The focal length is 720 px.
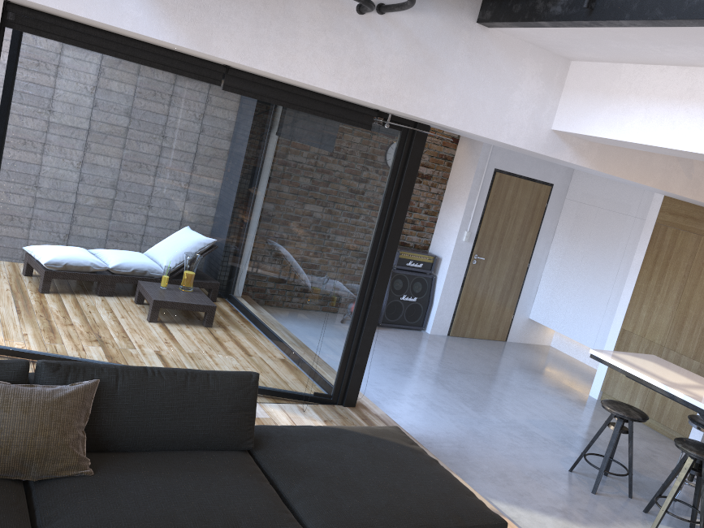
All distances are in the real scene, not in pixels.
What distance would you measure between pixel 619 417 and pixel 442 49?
3003mm

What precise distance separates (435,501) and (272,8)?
98.2 inches

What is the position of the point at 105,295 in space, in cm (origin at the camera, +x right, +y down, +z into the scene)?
(-158, 20, 467)

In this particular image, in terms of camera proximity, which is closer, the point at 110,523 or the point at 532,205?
the point at 110,523

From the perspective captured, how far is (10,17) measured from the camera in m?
3.51

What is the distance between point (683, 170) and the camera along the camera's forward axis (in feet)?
17.8

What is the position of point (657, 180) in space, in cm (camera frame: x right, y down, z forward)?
(227, -62, 530)

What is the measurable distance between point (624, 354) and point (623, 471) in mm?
953

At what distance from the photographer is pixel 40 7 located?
337cm

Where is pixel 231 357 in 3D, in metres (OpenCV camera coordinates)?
(-0.82, 0.63, 4.92)

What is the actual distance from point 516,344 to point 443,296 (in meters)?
1.44

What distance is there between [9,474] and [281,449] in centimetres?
119

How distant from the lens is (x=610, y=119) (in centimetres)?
428

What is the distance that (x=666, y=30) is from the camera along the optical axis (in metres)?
3.26

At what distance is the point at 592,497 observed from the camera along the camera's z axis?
5.13 m

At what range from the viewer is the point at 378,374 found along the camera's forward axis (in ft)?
22.1

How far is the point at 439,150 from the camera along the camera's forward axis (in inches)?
341

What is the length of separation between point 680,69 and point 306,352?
9.60ft

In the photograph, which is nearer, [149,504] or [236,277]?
[149,504]

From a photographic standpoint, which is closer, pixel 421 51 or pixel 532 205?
pixel 421 51

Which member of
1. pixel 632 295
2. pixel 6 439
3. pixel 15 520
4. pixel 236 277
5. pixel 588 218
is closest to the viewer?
pixel 15 520

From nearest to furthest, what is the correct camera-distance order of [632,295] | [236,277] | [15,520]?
1. [15,520]
2. [236,277]
3. [632,295]

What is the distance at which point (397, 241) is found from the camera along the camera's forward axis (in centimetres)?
496
